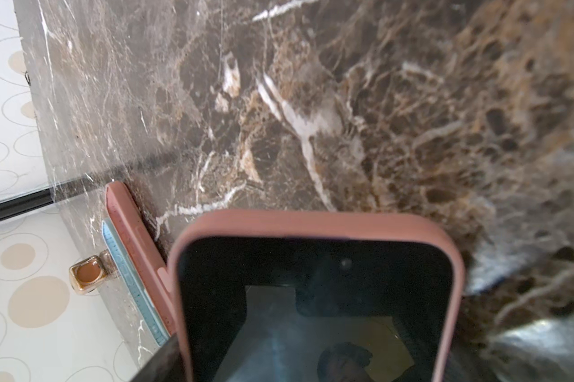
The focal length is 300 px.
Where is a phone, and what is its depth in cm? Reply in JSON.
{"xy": [317, 301], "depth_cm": 7.8}
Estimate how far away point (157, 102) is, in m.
0.178
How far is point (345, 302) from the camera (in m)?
0.078
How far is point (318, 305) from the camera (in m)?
0.079
